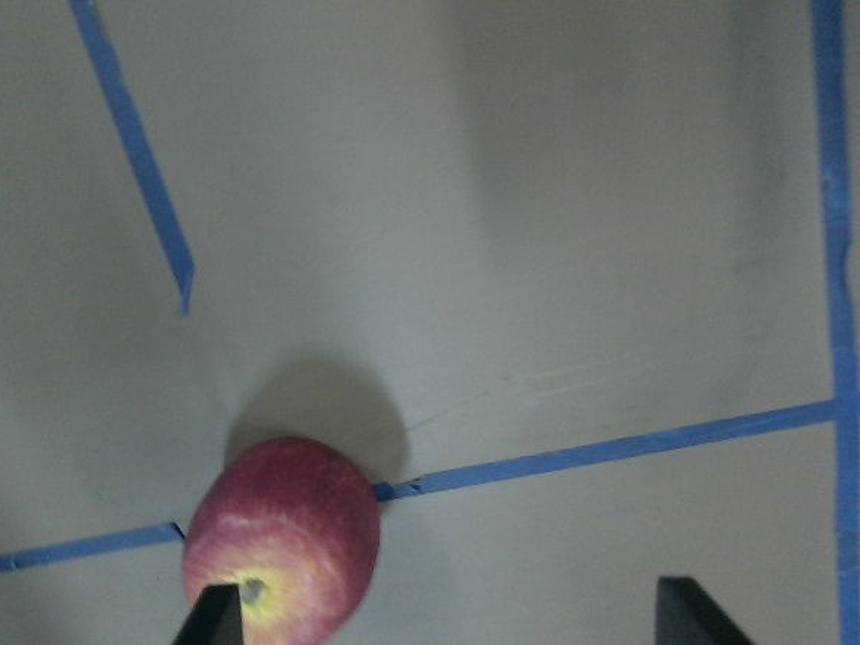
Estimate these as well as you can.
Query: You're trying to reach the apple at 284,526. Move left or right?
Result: I'd say left.
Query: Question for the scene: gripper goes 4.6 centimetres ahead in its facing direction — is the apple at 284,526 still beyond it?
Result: yes
